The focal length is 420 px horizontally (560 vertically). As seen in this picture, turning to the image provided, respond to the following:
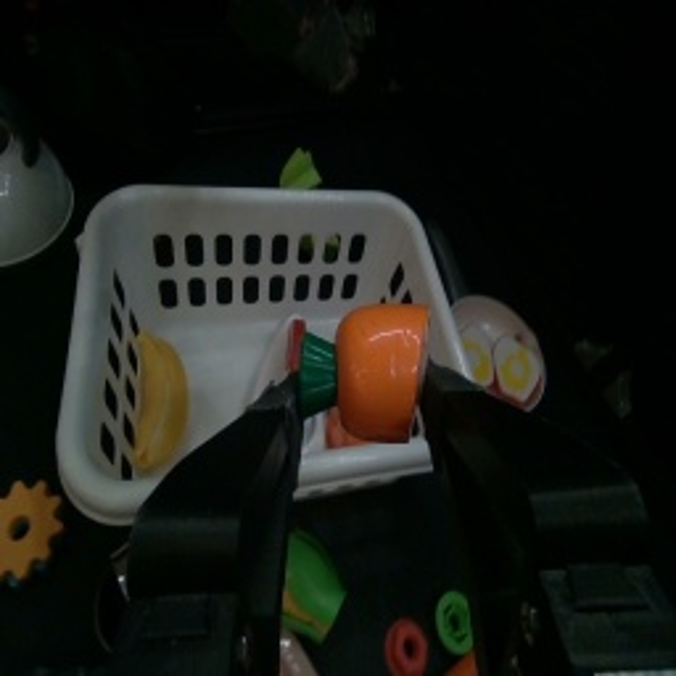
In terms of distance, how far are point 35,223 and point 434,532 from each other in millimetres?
450

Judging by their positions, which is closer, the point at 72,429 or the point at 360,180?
the point at 72,429

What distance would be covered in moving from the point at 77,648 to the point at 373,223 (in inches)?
12.97

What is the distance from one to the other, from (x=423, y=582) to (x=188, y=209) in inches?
11.66

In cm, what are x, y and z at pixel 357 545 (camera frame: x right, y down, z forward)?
(1.4, 12.9, 34.0)

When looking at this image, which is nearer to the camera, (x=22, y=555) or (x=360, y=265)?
(x=22, y=555)

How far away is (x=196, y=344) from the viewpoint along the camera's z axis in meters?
0.397

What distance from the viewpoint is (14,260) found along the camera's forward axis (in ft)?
1.316

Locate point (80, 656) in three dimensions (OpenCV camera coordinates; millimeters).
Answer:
(-171, 159, 271)

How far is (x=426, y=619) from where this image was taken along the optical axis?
0.323 meters

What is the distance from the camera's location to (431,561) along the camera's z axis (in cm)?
34.6

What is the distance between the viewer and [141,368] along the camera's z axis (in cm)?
34.1

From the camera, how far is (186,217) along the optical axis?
0.338 metres

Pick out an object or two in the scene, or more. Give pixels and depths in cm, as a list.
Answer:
- white basket (252, 318): 41.7 cm

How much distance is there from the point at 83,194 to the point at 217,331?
21.4 cm

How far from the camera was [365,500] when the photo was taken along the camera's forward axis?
0.360 metres

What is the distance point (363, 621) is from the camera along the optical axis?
1.025 feet

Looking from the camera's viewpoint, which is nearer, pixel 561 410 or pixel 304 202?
pixel 304 202
